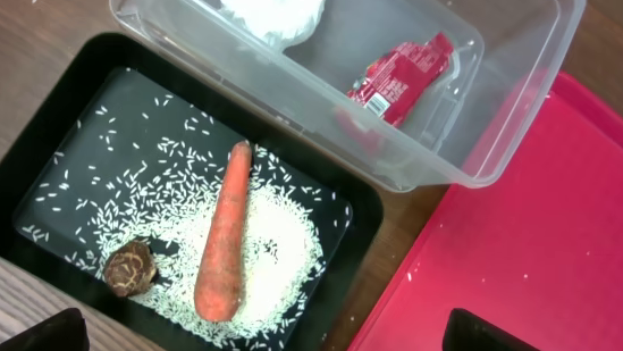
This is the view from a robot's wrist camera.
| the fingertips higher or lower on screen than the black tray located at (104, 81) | lower |
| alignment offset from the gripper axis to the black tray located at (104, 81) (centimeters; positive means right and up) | -13.9, +2.4 |
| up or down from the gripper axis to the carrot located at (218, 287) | down |
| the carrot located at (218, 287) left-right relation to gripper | left |
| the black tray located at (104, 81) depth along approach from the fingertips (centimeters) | 25.3 |
